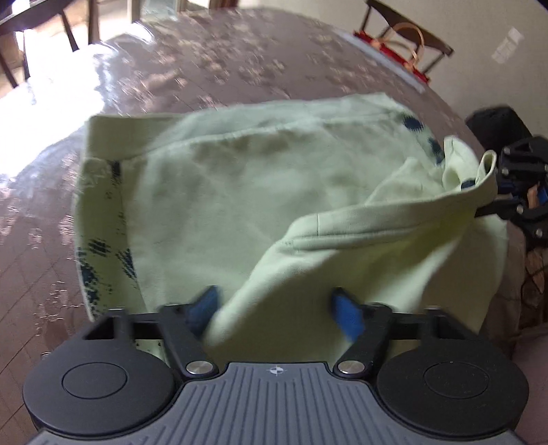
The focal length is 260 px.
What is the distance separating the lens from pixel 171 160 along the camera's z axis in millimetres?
207

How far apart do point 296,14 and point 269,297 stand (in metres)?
0.737

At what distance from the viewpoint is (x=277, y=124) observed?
0.261 m

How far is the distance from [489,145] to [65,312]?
3.959 ft

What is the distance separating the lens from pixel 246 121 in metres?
0.252

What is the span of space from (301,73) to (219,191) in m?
0.264

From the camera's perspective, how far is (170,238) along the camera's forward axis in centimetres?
17.8

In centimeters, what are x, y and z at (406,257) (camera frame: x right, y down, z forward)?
(8.8, 2.3, 15.4)

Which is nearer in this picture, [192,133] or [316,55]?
[192,133]

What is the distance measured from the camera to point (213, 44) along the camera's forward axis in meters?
0.343

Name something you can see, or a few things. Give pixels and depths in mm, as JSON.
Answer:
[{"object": "light green garment", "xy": [239, 191], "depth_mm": 209}, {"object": "brown floral table", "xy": [205, 67], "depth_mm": 302}, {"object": "red bag", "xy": [395, 49], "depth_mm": 824}]

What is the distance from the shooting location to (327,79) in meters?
0.362

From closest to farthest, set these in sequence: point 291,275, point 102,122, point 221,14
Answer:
point 291,275 → point 102,122 → point 221,14

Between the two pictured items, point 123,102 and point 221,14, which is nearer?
point 123,102

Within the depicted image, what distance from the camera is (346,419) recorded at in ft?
0.141

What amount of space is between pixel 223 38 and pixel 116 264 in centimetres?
40.5

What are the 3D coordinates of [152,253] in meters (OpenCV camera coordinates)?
(-0.087, 0.022, 0.171)

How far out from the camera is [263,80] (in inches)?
12.30
